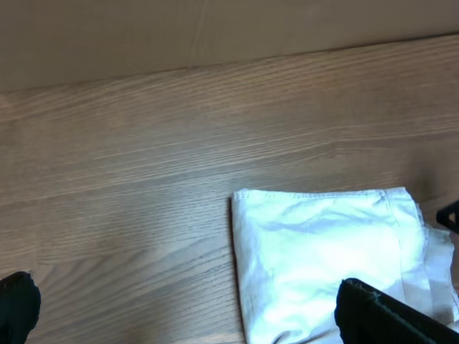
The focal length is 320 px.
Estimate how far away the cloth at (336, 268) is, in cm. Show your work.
Real size: about 28.3 cm
Edge pixels: (238, 273), (450, 263)
Size in the image = sqrt((450 - 238)^2 + (273 - 263)^2) = 212 px
Depth = focal length * real size / size in the image = 320 * 28.3 / 212 = 42.7 cm
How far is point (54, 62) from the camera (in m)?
0.41
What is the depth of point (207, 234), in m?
0.43
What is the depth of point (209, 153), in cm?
46.2
